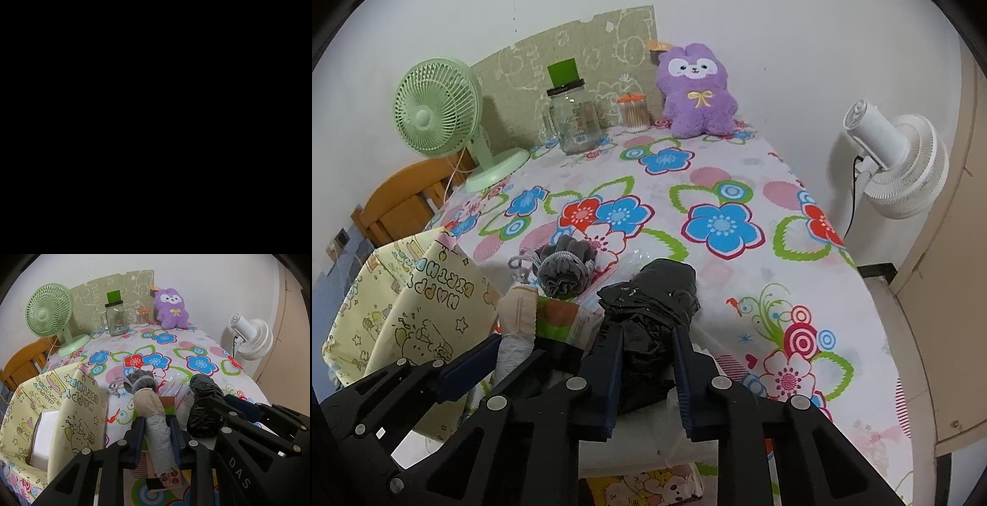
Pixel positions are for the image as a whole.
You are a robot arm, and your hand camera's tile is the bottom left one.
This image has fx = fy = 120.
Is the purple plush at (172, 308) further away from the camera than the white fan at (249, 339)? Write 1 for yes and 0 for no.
0
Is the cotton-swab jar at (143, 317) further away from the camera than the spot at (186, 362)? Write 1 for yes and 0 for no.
1
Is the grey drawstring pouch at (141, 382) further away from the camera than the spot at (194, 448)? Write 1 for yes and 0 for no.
1
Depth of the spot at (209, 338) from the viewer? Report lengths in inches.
~14.9 inches
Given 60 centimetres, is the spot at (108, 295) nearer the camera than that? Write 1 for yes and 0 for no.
1
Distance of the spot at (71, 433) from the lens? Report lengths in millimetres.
~82 millimetres
